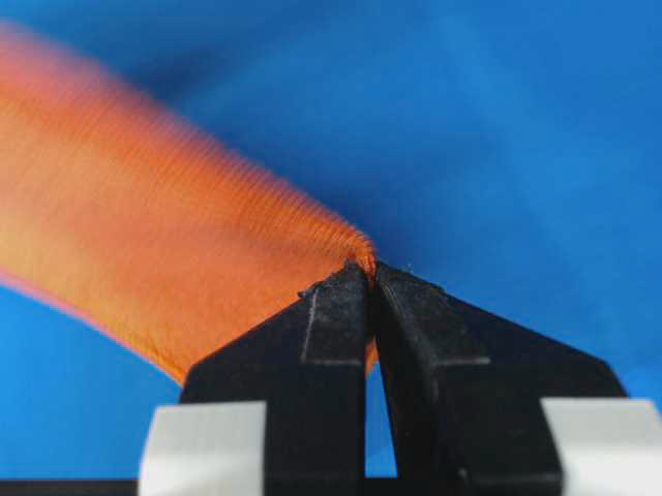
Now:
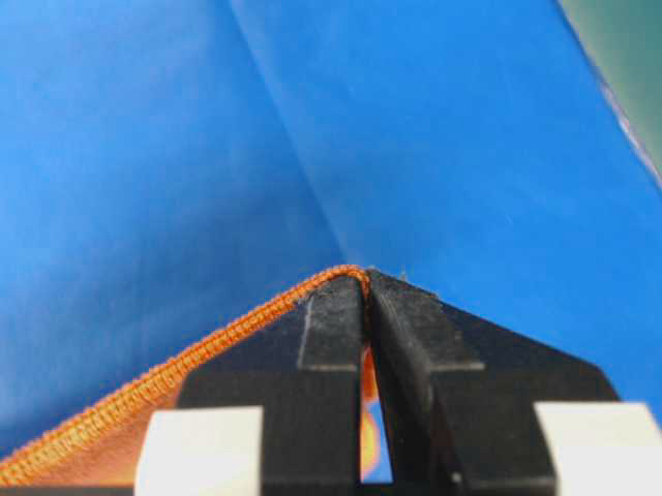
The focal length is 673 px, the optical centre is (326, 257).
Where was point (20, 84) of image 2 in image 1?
out of view
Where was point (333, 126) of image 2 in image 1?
out of view
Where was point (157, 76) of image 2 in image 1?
out of view
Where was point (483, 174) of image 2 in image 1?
out of view
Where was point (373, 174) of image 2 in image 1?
out of view
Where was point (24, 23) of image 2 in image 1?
out of view
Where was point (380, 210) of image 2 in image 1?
out of view
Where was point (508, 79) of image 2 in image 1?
out of view
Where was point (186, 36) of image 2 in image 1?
out of view
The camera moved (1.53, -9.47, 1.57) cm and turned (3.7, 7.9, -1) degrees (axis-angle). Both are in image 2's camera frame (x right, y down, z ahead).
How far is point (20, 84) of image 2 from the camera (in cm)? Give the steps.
In image 1: out of view, so can't triangulate
Estimated depth ≈ 35.0 cm
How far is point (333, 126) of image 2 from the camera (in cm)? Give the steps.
In image 1: out of view, so can't triangulate
Estimated depth ≈ 35.4 cm
